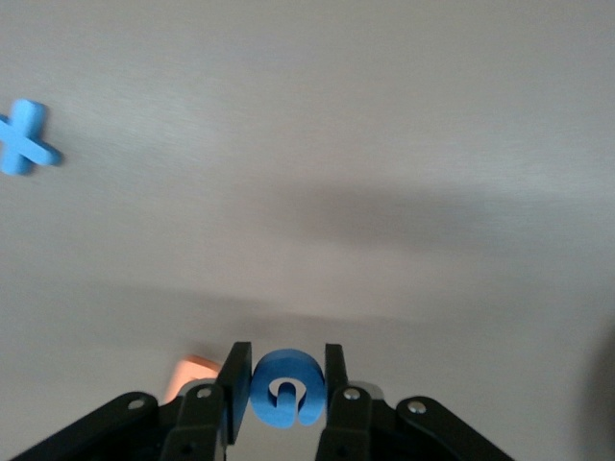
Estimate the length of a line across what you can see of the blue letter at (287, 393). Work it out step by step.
Real span: about 3.1 cm
Edge pixels: (287, 349), (287, 427)
Span in pixels = 427 - 349 = 78 px
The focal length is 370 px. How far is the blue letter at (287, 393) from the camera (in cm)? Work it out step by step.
Distance = focal length * real span / span in pixels = 370 * 3.1 / 78 = 14.7 cm
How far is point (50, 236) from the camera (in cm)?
19.5
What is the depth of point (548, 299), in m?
0.209
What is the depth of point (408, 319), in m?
0.209
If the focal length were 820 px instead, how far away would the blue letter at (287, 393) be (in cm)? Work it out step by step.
Distance = focal length * real span / span in pixels = 820 * 3.1 / 78 = 32.6 cm
